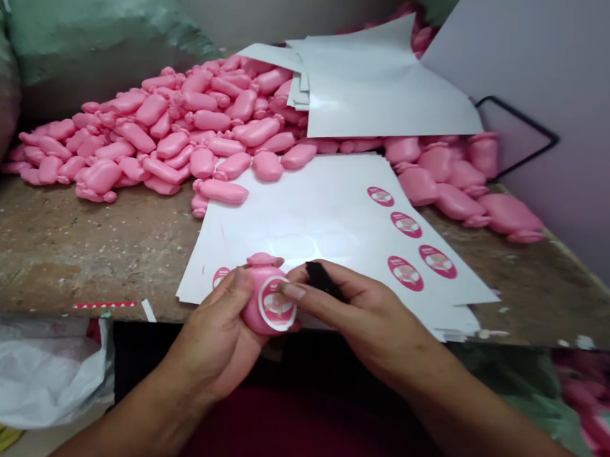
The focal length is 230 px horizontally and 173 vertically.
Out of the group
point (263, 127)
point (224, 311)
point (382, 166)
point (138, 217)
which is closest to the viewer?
point (224, 311)

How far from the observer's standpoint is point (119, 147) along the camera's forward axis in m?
0.32

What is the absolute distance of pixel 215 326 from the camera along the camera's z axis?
155 mm

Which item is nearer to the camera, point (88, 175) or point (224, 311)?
point (224, 311)

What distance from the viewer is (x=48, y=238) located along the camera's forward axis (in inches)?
9.60

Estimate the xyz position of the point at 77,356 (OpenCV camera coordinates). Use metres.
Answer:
(-0.413, 0.333, 0.313)

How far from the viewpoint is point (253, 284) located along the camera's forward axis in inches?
7.37

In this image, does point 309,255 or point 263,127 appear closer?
point 309,255

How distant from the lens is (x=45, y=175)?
0.28m

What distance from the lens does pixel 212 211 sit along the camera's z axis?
309mm

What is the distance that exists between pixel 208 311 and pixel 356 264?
0.616 feet

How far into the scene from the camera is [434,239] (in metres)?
0.34

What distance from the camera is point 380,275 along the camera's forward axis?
0.989ft

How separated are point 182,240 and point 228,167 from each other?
171mm

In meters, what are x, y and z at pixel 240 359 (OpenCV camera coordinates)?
(-0.048, 0.135, 0.175)

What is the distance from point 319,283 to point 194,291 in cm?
14.7

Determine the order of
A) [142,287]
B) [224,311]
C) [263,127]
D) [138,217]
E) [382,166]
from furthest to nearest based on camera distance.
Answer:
[382,166] → [263,127] → [138,217] → [142,287] → [224,311]

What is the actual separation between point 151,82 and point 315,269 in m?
0.56

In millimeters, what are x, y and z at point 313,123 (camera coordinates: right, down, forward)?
(12, -226, 397)

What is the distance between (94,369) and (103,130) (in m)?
0.59

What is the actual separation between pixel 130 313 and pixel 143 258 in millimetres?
93

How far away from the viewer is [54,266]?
0.738 feet

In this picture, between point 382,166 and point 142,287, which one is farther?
point 382,166
